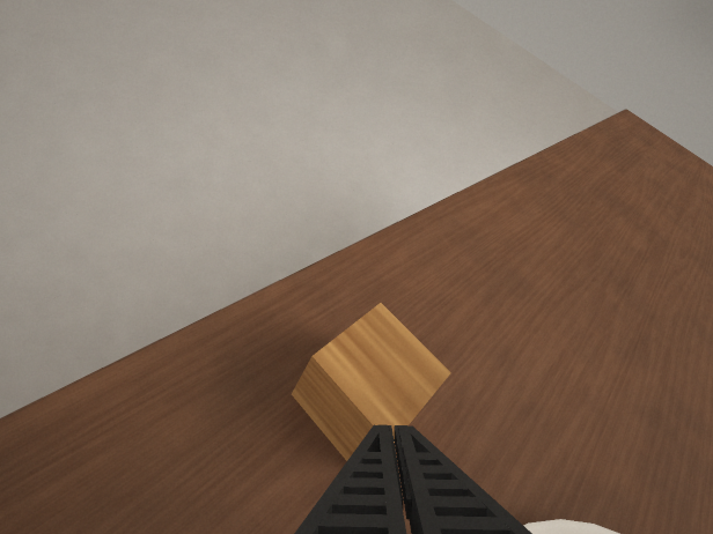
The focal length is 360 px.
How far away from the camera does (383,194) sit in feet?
4.724

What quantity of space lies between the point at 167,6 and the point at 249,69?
1.964ft

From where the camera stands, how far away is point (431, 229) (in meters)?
0.278

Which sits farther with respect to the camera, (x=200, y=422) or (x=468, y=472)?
(x=468, y=472)

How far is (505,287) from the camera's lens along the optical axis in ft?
0.866

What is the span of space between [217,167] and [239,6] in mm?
1483

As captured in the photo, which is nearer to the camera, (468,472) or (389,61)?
(468,472)

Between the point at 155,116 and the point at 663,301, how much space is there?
149.4 cm

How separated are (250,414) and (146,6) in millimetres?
2284

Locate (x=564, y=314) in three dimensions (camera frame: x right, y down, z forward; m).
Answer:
(0.156, 0.036, 0.266)

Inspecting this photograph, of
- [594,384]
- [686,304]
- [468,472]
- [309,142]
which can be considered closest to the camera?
[468,472]

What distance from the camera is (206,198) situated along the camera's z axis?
112.7 cm

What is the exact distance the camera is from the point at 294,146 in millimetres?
1445

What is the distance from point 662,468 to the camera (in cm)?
20.9

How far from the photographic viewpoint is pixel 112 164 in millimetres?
1089

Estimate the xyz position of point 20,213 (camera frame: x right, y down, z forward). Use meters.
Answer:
(-0.836, -0.133, 0.900)

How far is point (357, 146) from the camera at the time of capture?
159.7 cm

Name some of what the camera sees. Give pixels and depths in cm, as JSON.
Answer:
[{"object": "block", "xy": [368, 379], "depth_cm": 13.7}]
